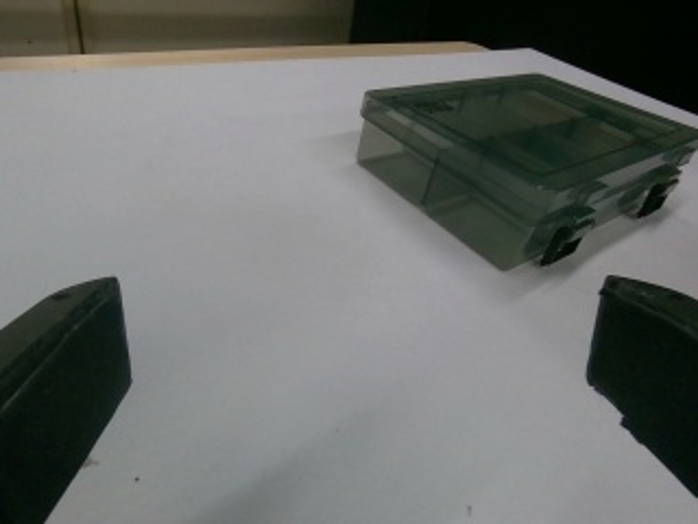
### How far does the camera sit from the surface at x=574, y=324?
23.5 cm

### what is distance between the surface at x=269, y=256 and the surface at x=371, y=258
5.2 cm

### Could you work out the distance between the surface at x=496, y=116 and the surface at x=387, y=308?
17.5 cm

### What depth would a depth sensor at the camera report for the surface at x=269, y=256?
22.6 cm

### Tell me the distance between the camera and the surface at x=496, y=116.
31.8 cm

